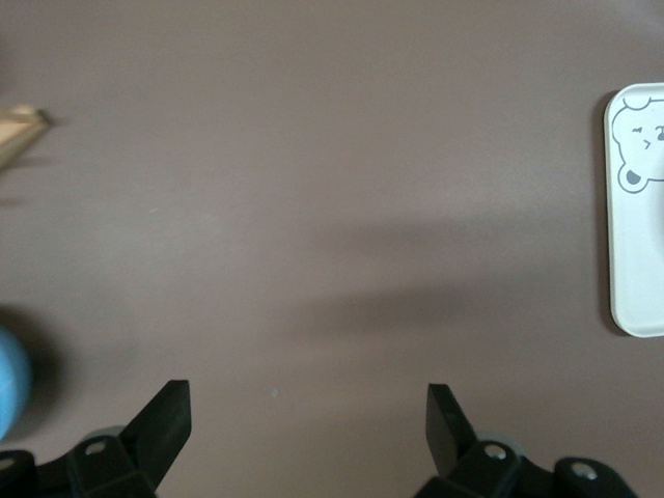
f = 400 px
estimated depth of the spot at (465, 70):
40.8 centimeters
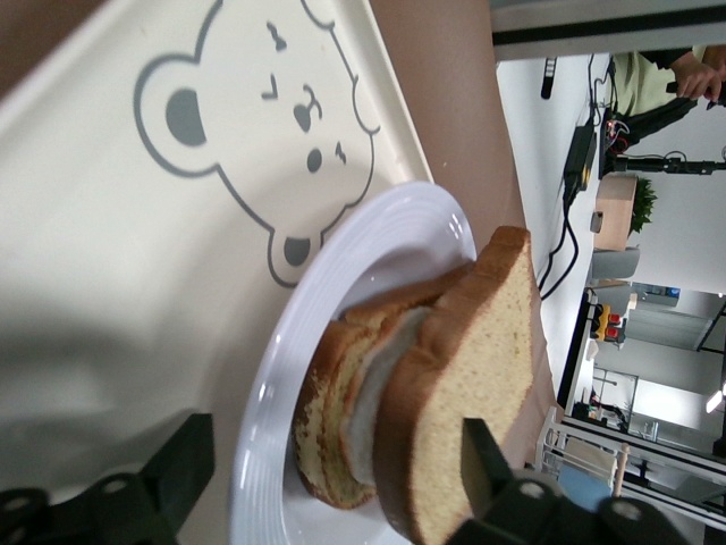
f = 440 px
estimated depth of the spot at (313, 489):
21.2 centimeters
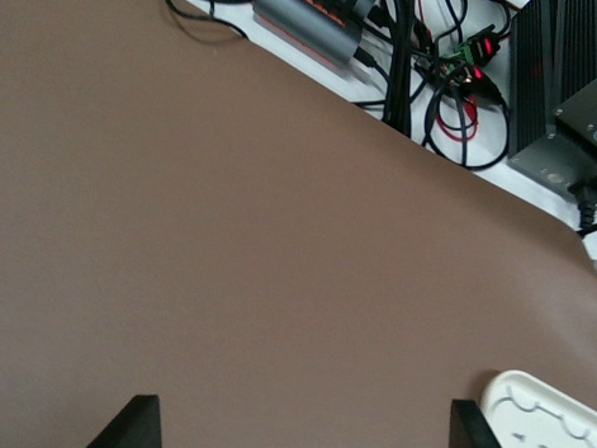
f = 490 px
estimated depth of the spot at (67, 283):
27.7 centimeters
